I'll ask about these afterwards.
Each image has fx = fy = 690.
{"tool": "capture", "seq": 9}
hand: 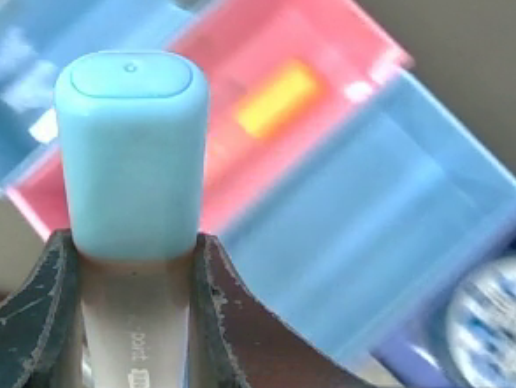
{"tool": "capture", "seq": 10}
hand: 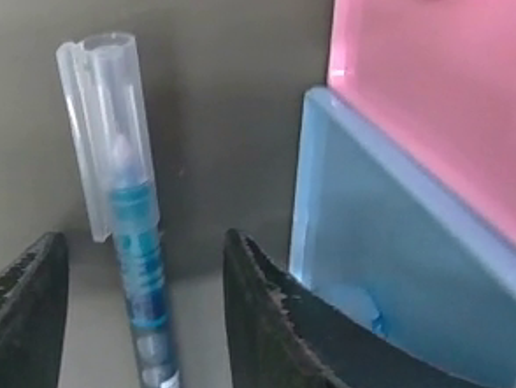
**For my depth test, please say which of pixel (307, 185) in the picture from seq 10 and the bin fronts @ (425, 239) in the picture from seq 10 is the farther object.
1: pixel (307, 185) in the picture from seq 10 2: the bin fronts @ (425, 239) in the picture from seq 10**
1: pixel (307, 185) in the picture from seq 10

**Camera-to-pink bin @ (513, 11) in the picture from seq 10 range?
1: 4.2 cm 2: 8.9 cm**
2: 8.9 cm

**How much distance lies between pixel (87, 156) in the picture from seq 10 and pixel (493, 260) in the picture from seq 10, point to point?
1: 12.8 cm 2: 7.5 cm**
2: 7.5 cm

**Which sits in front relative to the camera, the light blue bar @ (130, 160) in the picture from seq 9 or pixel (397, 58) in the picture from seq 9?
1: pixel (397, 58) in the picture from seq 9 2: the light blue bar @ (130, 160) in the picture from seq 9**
2: the light blue bar @ (130, 160) in the picture from seq 9

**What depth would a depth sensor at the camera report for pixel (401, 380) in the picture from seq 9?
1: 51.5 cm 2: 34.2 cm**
2: 34.2 cm

